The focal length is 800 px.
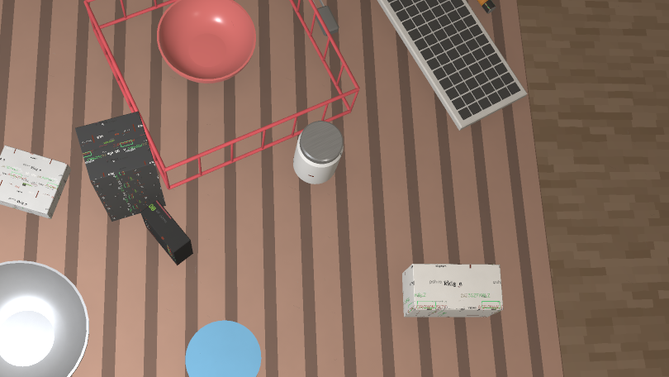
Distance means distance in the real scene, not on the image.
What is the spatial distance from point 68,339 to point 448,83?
2.210 feet

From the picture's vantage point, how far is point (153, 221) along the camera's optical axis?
106.6 centimetres

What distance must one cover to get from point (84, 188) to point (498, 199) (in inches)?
24.22

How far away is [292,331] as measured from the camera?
1129mm

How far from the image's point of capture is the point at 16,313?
3.562 ft

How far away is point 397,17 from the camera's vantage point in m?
1.28

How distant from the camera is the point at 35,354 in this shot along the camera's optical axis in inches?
42.25

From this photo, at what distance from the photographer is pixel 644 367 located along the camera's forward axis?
6.739 ft

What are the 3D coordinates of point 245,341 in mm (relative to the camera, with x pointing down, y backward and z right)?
(212, -1113, -123)

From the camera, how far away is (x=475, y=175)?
48.62 inches

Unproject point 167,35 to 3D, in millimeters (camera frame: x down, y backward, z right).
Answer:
(-230, -1213, -252)

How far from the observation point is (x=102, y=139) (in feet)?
3.22

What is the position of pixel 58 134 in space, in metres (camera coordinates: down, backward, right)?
(-0.079, -1.171, -0.402)

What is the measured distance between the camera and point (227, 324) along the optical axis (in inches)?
43.95

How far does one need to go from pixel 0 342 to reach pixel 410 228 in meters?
0.59

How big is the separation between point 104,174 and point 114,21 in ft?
1.17
